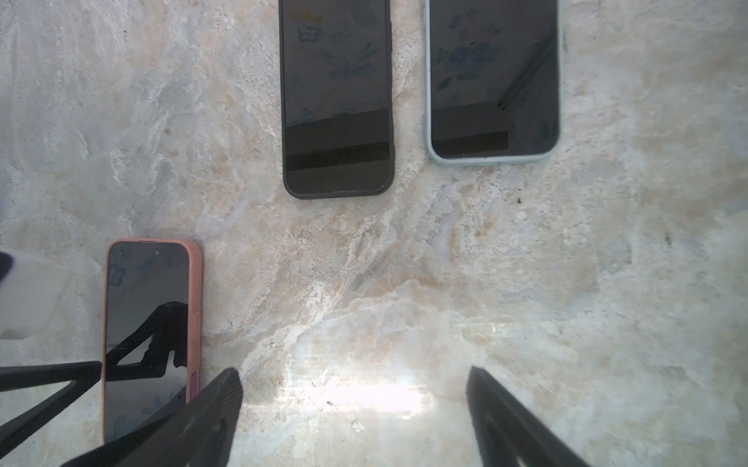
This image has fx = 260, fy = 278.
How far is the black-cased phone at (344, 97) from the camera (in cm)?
17.3
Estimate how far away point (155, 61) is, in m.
0.21
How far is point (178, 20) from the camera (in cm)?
20.3
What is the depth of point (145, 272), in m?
0.19
